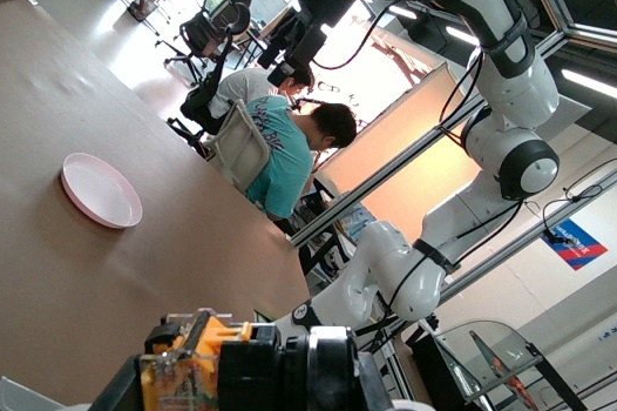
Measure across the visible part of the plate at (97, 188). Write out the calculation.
Real span: about 18.3 cm
Opposite edges: (64, 160), (136, 222)
Span in pixels = sqrt((136 - 64)^2 + (222 - 160)^2) = 95 px
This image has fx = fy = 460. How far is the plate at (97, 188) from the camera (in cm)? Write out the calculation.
Distance from the camera = focal length * real span / span in pixels = 460 * 18.3 / 95 = 88.6 cm
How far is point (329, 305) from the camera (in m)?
1.026
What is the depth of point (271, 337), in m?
0.149
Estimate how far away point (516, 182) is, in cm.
80.5
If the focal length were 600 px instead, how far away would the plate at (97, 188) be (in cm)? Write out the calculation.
Distance from the camera = focal length * real span / span in pixels = 600 * 18.3 / 95 = 115.6 cm
